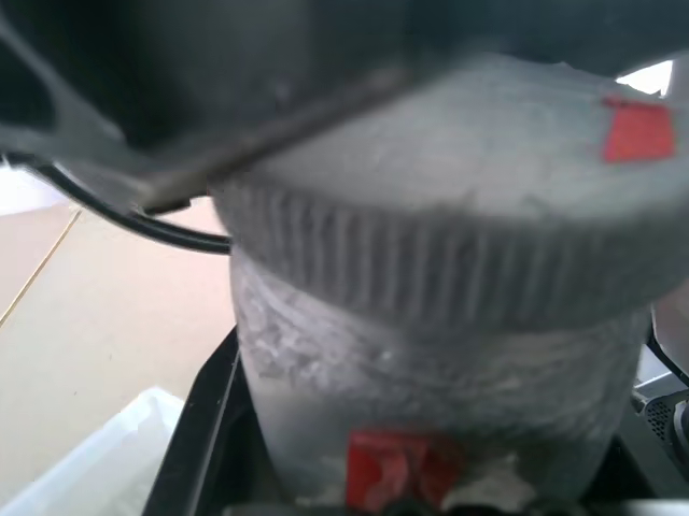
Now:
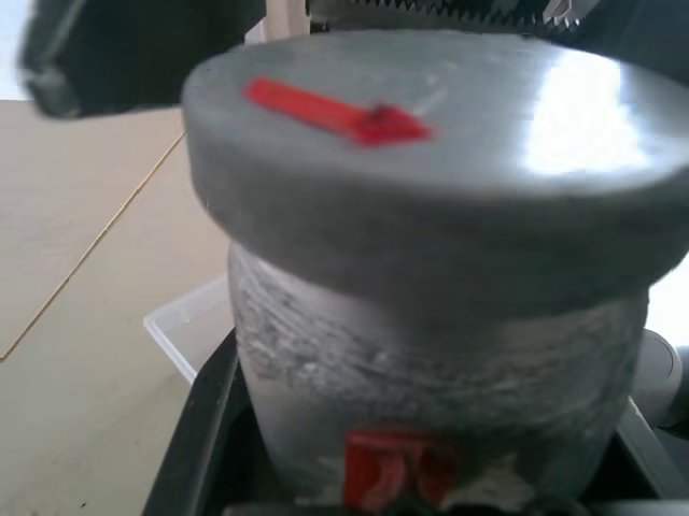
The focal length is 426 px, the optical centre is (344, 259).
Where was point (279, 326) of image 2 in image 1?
moved
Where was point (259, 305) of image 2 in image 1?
moved
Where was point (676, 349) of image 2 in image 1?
hidden
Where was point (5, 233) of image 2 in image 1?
out of view
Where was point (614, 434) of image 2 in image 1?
on the gripper
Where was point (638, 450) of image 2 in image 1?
on the gripper
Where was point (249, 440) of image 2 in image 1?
on the gripper
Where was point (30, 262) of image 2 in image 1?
out of view
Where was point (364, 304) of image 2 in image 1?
moved
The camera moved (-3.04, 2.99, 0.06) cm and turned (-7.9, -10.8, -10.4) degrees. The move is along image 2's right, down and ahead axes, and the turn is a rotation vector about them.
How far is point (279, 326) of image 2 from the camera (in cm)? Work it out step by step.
In image 1: it moved, so can't triangulate
Depth ~ 5.9 cm
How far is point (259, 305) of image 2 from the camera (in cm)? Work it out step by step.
In image 1: it moved, so can't triangulate
Depth ~ 6.0 cm
